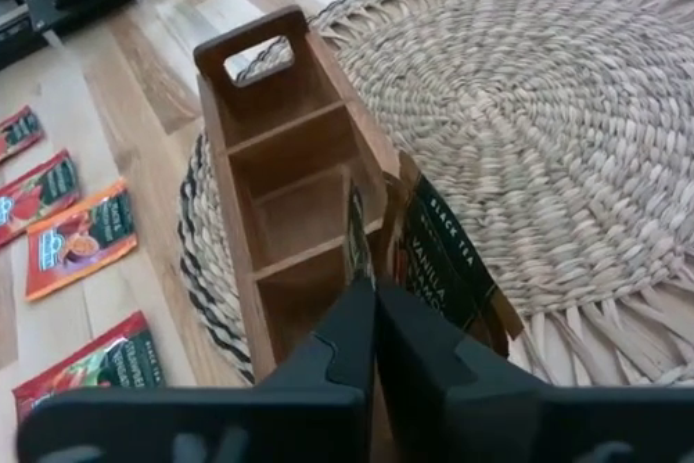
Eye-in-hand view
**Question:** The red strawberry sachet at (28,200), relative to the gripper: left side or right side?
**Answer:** Left.

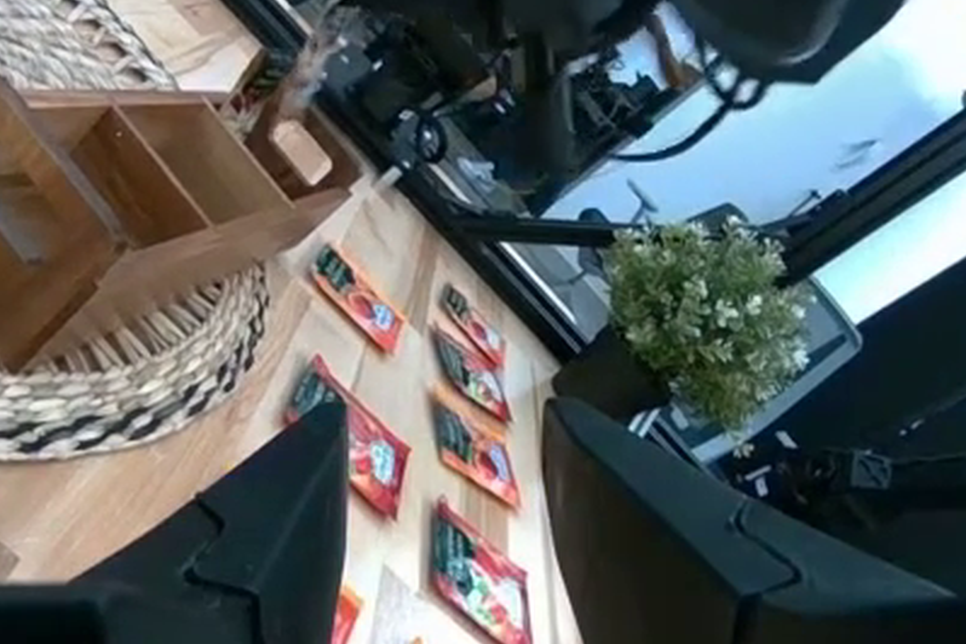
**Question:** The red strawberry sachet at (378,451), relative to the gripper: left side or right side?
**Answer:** Left.

